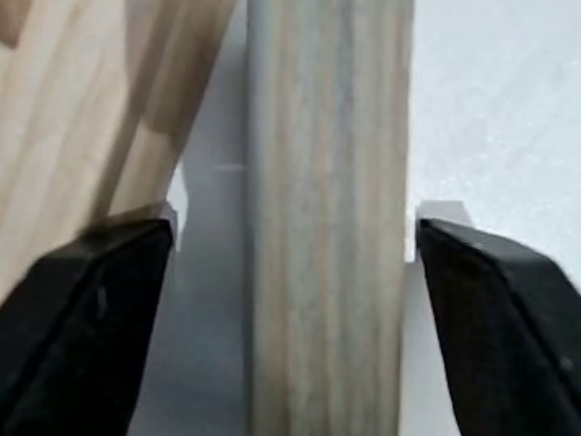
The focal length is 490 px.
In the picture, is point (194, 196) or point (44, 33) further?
point (194, 196)

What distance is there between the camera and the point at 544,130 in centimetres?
10.9

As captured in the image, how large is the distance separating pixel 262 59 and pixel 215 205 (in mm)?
41

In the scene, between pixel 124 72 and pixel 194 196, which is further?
pixel 194 196

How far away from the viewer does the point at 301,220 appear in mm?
79

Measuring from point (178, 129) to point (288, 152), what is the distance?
0.130 ft

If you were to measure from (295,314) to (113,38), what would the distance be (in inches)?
2.39

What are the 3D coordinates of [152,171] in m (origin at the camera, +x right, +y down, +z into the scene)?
(-0.030, -0.010, 0.106)

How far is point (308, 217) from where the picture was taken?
79 mm

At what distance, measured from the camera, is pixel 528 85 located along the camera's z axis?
4.29 inches

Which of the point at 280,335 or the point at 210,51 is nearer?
the point at 280,335

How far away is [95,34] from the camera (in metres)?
0.09

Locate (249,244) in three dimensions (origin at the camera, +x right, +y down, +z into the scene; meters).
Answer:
(-0.007, 0.004, 0.082)

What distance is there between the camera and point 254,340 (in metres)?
0.08

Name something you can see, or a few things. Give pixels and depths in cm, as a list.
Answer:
- wooden leg (329, 78): 7.8 cm

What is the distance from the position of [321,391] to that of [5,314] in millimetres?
46

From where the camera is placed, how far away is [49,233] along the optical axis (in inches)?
3.62

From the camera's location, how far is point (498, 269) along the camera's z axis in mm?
76
